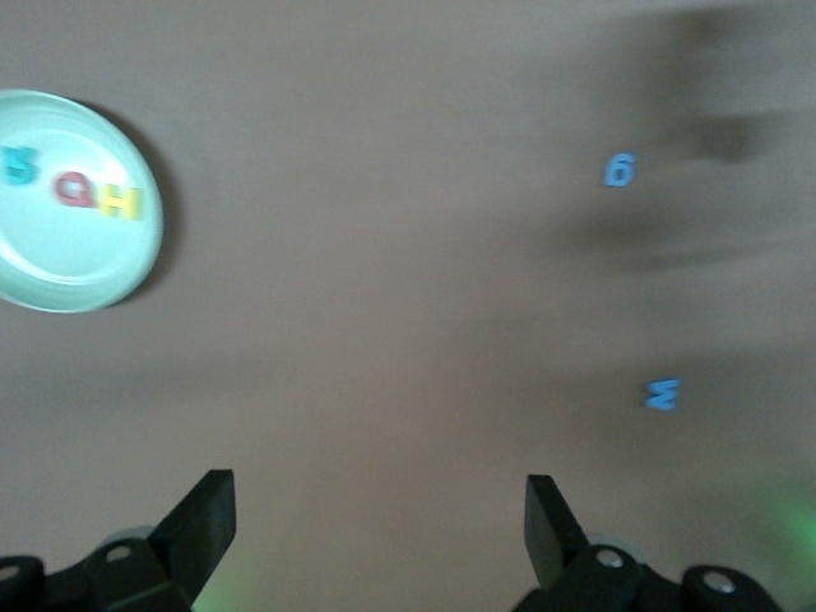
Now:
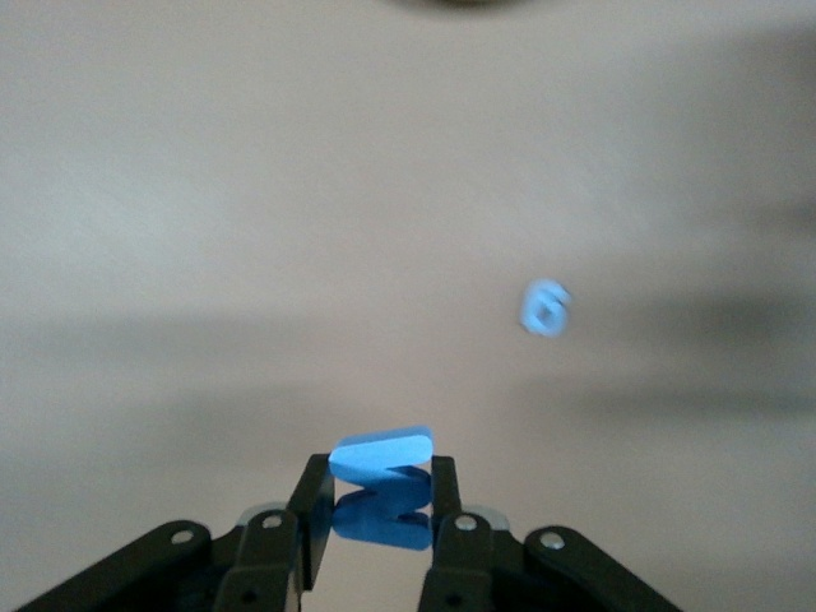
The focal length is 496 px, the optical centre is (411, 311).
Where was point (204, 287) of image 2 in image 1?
[400, 177]
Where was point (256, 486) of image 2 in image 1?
[437, 311]
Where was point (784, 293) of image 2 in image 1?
[767, 161]
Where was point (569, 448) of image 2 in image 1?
[634, 269]
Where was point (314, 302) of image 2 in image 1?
[474, 184]
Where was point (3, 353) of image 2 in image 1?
[260, 234]
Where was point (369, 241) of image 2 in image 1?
[510, 140]
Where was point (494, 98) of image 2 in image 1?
[591, 36]
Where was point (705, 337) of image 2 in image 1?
[718, 192]
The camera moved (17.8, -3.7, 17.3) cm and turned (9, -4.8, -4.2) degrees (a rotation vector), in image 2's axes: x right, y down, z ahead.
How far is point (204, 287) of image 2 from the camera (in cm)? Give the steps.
Same point in image 1: (400, 177)
Lens distortion: small
Corrected for the turn = (400, 177) rotated by (-9, 4.8, 4.2) degrees = (448, 259)
Disparity in x = 448 − 204 = 244 px
Pixels from centre = 448 − 411 = 37 px
Depth = (focal length × move right − pixels from centre × move ahead) ÷ disparity = (496 × 17.8 − 37 × 17.3) ÷ 244 = (8828.8 − 640.1) ÷ 244 = 8188.7 ÷ 244 = 33.6 cm
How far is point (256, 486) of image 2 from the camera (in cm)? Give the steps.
Same point in image 1: (437, 311)
Lens distortion: small
Corrected for the turn = (437, 311) rotated by (-9, 4.8, 4.2) degrees = (477, 393)
Disparity in x = 477 − 256 = 221 px
Pixels from centre = 477 − 411 = 66 px
Depth = (focal length × move right − pixels from centre × move ahead) ÷ disparity = (496 × 17.8 − 66 × 17.3) ÷ 221 = (8828.8 − 1141.8) ÷ 221 = 7687 ÷ 221 = 34.8 cm
